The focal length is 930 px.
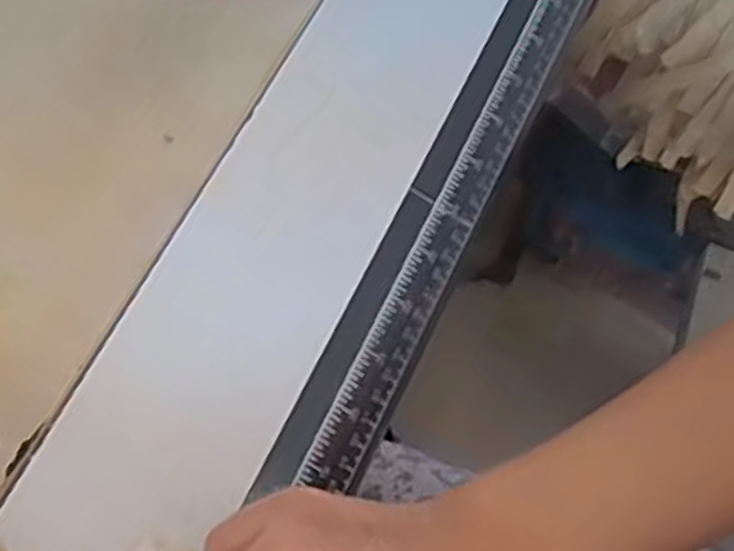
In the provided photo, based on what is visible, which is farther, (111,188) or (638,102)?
(638,102)

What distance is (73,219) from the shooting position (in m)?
0.40

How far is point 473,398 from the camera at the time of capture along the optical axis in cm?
109.7

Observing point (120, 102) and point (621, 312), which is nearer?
point (120, 102)

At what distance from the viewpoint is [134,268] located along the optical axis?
1.277 ft

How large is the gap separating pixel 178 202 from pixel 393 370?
0.393ft

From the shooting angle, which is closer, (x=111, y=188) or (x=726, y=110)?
(x=111, y=188)

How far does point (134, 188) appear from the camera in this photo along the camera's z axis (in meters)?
0.41

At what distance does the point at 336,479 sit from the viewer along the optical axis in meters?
0.37

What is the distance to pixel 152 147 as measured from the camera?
415 mm

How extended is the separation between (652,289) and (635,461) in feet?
2.74

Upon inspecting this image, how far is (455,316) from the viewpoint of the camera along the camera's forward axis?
1110 millimetres

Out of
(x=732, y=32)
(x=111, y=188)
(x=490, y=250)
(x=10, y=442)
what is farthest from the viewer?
(x=490, y=250)

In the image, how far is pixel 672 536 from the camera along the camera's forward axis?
12.84 inches

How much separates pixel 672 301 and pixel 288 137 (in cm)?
81.5

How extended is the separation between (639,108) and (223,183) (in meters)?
0.44

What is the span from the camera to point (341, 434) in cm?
37.1

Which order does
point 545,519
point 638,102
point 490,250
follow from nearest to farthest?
point 545,519 < point 638,102 < point 490,250

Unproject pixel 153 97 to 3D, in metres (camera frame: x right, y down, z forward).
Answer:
(-0.099, -0.083, 0.423)

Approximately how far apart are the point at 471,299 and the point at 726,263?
0.46 meters

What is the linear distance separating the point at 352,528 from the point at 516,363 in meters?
0.81

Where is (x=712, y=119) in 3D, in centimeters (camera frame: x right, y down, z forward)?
(25.9, -11.8, 69.5)

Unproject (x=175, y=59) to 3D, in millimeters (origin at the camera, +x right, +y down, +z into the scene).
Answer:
(-91, -102, 433)
